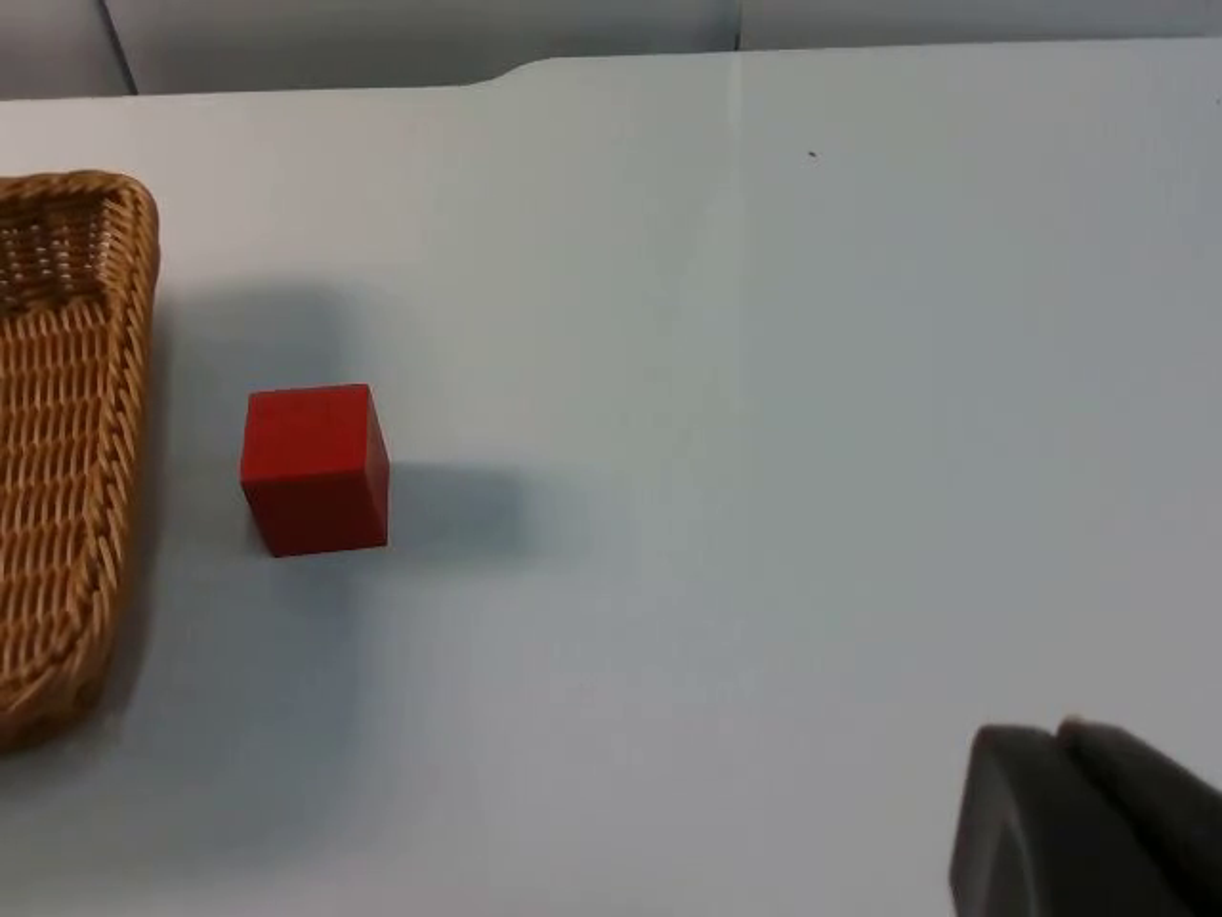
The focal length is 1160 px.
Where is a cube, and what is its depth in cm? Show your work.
Pixel: (316, 469)
Edge pixels: (308, 389), (321, 553)
Size in pixels = √((321 - 308)² + (553 - 389)²) = 165 px
Real size ≈ 6.9 cm
Depth = focal length · real size / size in pixels = 1160 · 6.9 / 165 = 48.5 cm
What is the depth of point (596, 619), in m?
0.467
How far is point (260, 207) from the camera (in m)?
0.655
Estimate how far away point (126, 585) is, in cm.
43.9
